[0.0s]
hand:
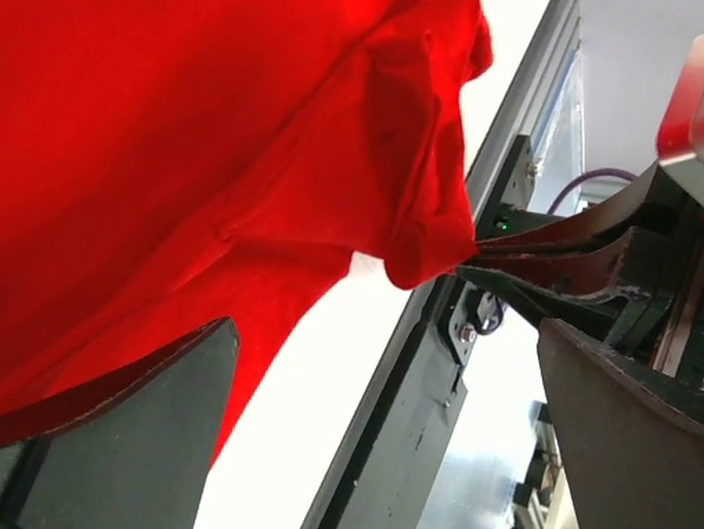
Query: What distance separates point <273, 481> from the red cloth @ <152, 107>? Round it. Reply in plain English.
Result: Around 17 cm, point to point.
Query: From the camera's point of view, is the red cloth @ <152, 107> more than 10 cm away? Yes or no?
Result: Yes
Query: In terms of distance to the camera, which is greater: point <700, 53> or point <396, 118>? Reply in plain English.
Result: The farther one is point <396, 118>.
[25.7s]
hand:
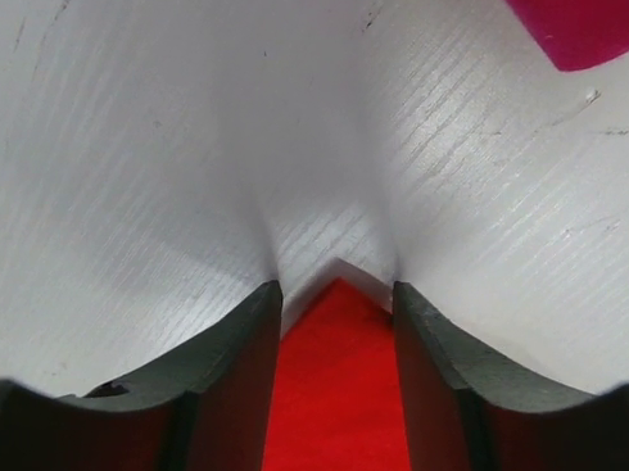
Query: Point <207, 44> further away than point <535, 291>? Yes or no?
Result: No
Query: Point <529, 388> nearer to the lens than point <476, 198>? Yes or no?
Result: Yes
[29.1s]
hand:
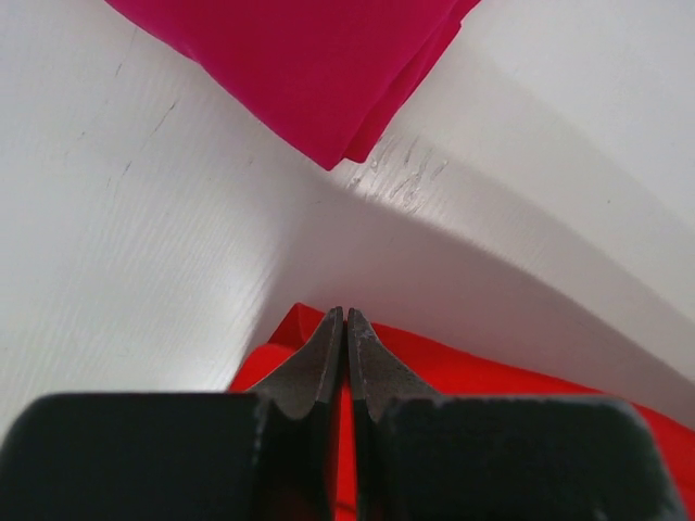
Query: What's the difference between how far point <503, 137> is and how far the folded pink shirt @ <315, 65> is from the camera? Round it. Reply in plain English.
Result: That's about 6 cm.
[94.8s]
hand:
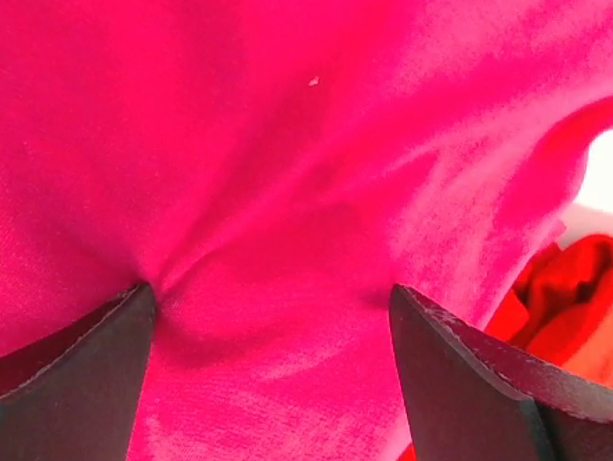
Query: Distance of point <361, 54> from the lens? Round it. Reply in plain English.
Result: Around 13 cm.
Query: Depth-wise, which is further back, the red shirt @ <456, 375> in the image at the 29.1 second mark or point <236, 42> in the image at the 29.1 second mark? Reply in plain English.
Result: I'd go with the red shirt @ <456, 375> in the image at the 29.1 second mark.
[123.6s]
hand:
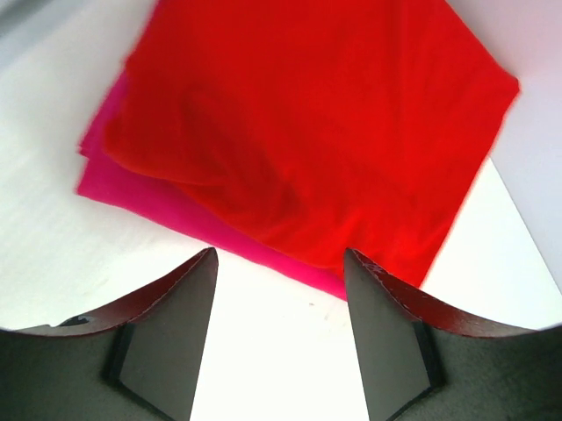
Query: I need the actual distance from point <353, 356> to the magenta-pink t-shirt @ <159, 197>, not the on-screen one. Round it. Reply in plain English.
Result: It's about 21 cm.
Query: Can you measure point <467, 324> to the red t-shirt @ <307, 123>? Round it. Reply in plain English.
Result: Around 20 cm, point to point.
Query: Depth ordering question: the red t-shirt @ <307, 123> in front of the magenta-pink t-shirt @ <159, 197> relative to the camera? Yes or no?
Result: No
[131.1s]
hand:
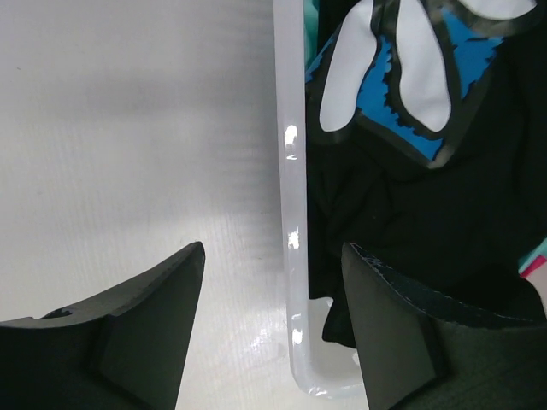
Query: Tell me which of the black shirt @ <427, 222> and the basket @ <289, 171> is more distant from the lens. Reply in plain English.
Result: The more distant is the black shirt.
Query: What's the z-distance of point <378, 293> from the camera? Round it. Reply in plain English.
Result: It's roughly 10 cm from the lens.
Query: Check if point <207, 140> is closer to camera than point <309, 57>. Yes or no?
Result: No
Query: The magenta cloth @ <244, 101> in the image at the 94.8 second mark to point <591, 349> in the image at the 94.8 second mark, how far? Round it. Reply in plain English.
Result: They're about 13 cm apart.
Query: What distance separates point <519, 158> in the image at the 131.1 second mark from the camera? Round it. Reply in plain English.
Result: The camera is 20 cm from point <519, 158> in the image at the 131.1 second mark.
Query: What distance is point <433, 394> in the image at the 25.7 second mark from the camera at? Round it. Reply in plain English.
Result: 7 cm, roughly.
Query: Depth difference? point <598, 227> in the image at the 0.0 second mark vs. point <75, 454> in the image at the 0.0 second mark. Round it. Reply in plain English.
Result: 12 cm, approximately.
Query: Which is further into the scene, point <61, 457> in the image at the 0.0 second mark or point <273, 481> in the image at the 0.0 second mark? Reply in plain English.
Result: My answer is point <273, 481> in the image at the 0.0 second mark.
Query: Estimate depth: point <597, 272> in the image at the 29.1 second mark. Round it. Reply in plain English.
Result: That's 28 cm.
